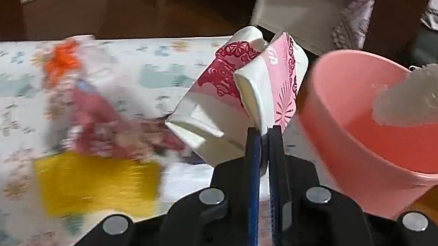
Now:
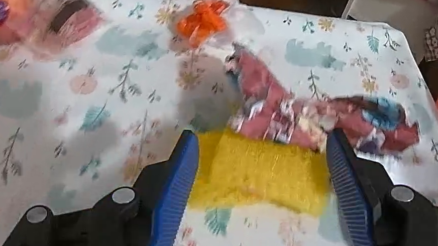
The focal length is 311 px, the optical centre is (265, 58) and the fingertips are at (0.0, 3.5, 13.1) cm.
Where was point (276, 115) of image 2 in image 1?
[93, 136]
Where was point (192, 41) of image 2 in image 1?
[52, 80]
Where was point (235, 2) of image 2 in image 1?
[88, 40]
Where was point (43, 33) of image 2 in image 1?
out of view
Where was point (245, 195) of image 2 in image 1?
[86, 203]
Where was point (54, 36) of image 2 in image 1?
out of view
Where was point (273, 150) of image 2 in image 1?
[99, 165]
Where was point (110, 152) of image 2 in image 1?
out of view
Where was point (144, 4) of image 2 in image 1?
[24, 50]
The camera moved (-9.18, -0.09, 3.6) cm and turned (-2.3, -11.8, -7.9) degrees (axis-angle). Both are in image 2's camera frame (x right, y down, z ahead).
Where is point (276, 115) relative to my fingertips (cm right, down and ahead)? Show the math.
Same point in image 1: (93, 136)
Lens distortion: too large to triangulate
Estimated depth: about 18.3 cm
Right of the camera = (x - centre x) * depth / focal length = (276 - 265) * 18.3 / 311 = 0.6 cm
Down from the camera = (y - centre y) * depth / focal length = (115 - 58) * 18.3 / 311 = 3.4 cm
From the fingertips = (right, down, depth) - fingertips = (0.6, 3.4, 18.3) - (0.0, 3.5, 13.1) = (0.6, -0.1, 5.2) cm
Is that point where the fingertips would close? no
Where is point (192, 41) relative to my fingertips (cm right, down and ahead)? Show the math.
Same point in image 1: (52, 80)
Lens distortion: too large to triangulate
Estimated depth: about 25.5 cm
Right of the camera = (x - centre x) * depth / focal length = (192 - 265) * 25.5 / 311 = -6.0 cm
Down from the camera = (y - centre y) * depth / focal length = (41 - 58) * 25.5 / 311 = -1.4 cm
From the fingertips = (right, down, depth) - fingertips = (-6.0, -1.4, 25.5) - (0.0, 3.5, 13.1) = (-6.0, -4.9, 12.4) cm
Is that point where the fingertips would close? no
